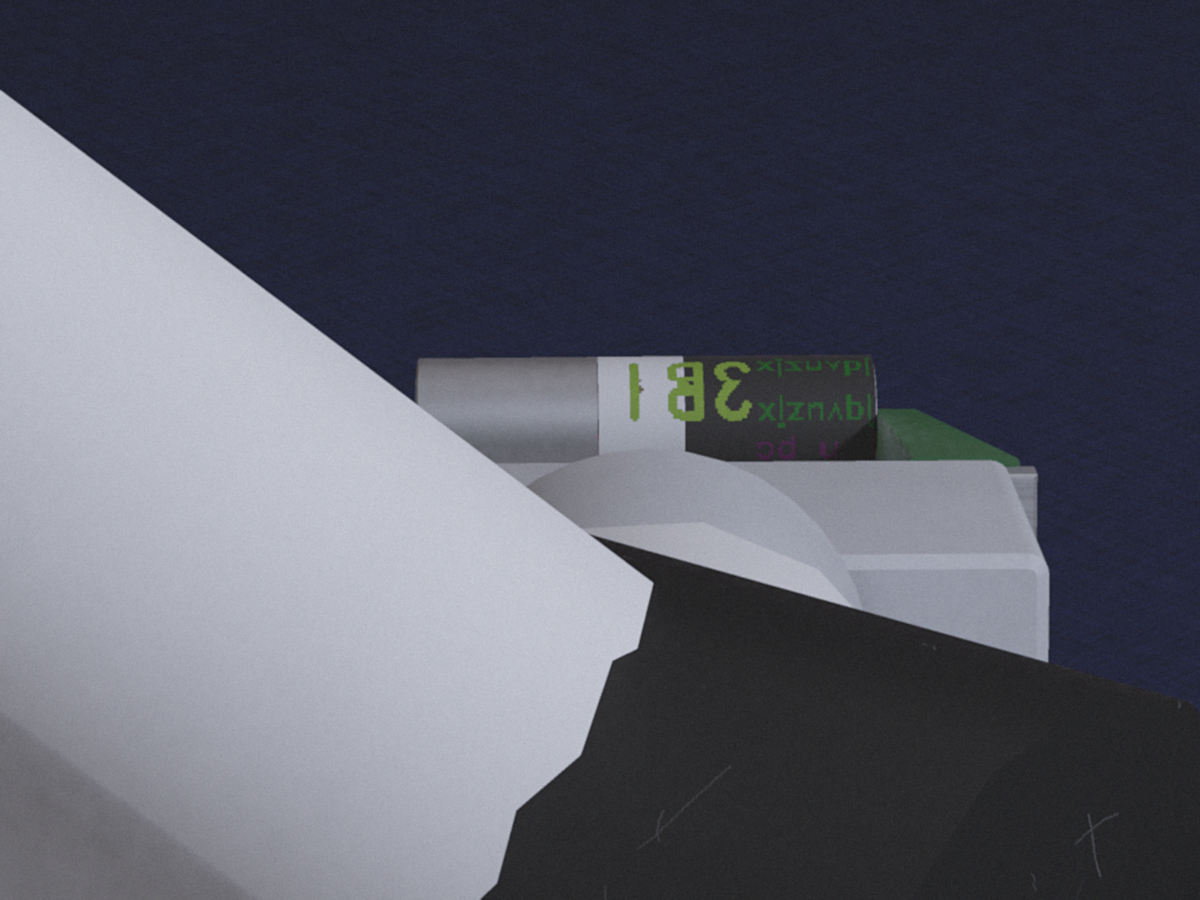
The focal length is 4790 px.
The battery located at column 657, row 406 is farther from the camera than pixel column 704, row 818 by 31.1 centimetres.
The battery located at column 657, row 406 and pixel column 493, row 882 sit about 30.9 centimetres from each other.
The camera depth at pixel column 493, row 882 is 42.1 centimetres.
From the lens, pixel column 116, row 367 is about 41.9 centimetres away.
The camera is separated from pixel column 690, row 775 by 41.9 centimetres.
The estimated distance from pixel column 614, row 895 to pixel column 690, row 775 is 1.3 centimetres.
The distance separating pixel column 405, row 382 and pixel column 116, row 367 is roughly 224.9 centimetres.
From the viewpoint of this photo, pixel column 405, row 382 is 266.7 centimetres away.
